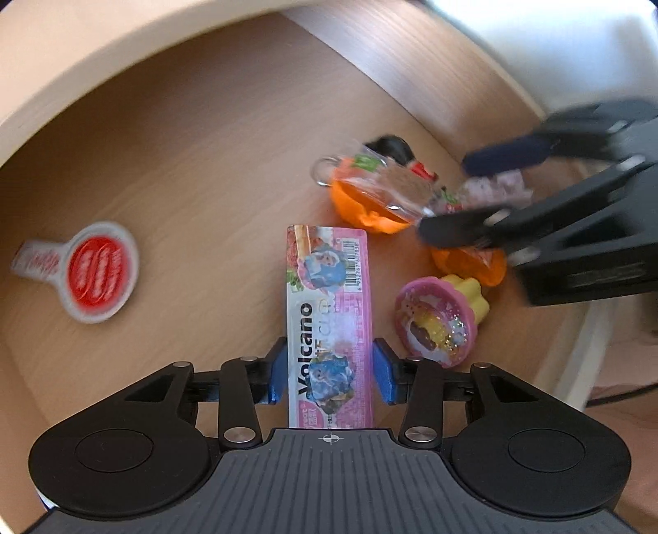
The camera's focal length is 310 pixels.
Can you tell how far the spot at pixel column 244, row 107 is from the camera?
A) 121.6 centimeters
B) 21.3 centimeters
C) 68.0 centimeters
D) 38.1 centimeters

B

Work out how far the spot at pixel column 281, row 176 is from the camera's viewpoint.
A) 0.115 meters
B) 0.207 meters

B

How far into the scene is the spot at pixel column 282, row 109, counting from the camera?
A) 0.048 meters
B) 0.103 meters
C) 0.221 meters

C

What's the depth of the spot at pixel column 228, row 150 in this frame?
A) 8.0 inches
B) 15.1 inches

A

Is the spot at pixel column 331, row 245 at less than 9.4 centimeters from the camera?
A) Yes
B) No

B

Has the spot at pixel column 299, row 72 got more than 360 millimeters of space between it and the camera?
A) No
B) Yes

A

